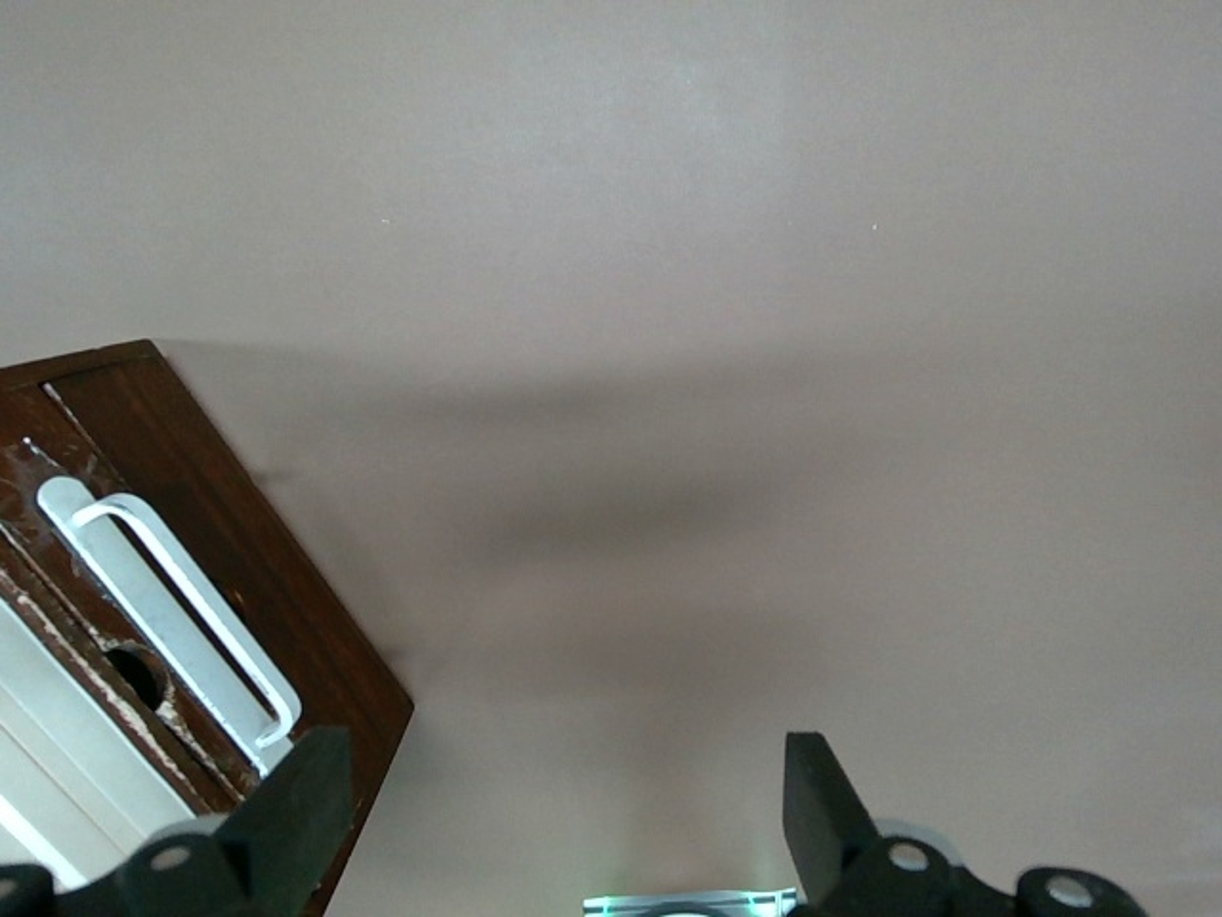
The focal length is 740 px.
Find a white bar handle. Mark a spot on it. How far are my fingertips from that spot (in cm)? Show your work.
Where the fingertips would meet: pixel (561, 707), depth ~ 16.3 cm
White bar handle: pixel (182, 610), depth ~ 42.2 cm
Forward = object depth - fingertip depth = 42.2 - 16.3 = 25.9 cm
Right of the fingertips ~ -23.7 cm
Down from the fingertips ~ 2.8 cm
Distance = sqrt(forward**2 + right**2 + down**2) = sqrt(25.9**2 + (-23.7)**2 + 2.8**2) = 35.2 cm
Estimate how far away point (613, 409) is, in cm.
54.4
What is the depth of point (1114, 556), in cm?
58.1
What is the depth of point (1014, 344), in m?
0.527
